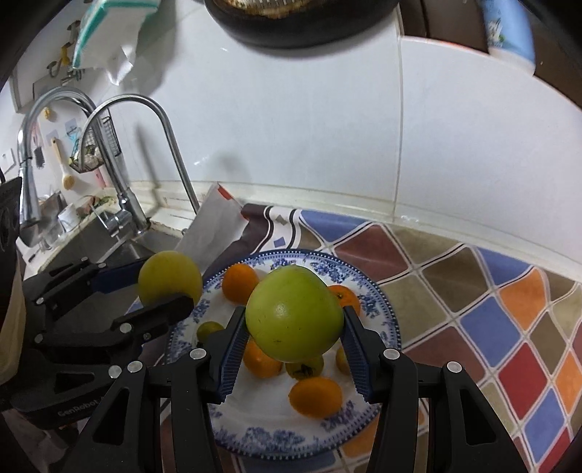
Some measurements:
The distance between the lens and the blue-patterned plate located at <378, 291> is 0.206 m.
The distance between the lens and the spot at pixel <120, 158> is 0.462 m.
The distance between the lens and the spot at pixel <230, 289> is 0.213 m.
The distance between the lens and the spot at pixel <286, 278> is 0.099 m.
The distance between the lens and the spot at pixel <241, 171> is 0.313 m.
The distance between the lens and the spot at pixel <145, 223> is 0.423 m.
